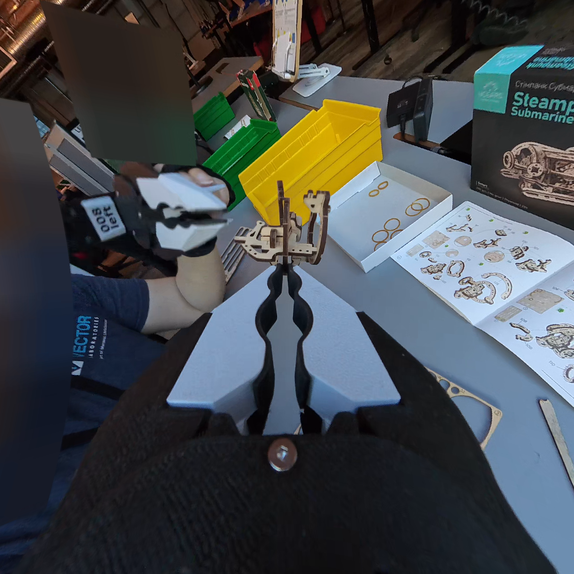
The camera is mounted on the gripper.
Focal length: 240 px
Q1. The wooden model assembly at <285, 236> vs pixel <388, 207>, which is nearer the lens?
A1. The wooden model assembly at <285, 236>.

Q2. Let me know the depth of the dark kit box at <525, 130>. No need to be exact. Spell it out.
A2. Twenty-six centimetres.

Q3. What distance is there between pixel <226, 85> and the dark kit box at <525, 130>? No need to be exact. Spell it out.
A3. One hundred eighty centimetres.

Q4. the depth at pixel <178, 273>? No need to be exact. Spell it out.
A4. Forty-five centimetres.

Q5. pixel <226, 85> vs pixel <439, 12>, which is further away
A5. Pixel <439, 12>.

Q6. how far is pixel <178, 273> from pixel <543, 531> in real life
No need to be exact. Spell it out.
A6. Fifty-three centimetres.

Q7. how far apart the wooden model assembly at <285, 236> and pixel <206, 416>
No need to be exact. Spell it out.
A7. Nine centimetres.

